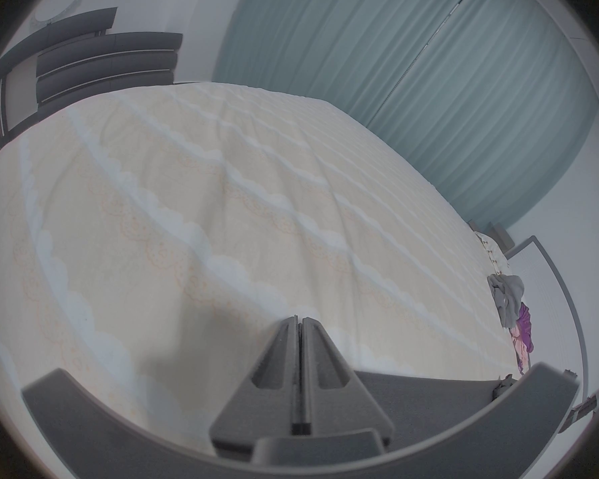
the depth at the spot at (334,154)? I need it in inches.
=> 12.0
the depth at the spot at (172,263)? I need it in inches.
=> 3.4
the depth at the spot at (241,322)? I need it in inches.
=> 3.5
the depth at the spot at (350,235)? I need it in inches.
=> 6.9
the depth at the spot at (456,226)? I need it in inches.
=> 23.3
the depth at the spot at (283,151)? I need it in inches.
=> 8.6
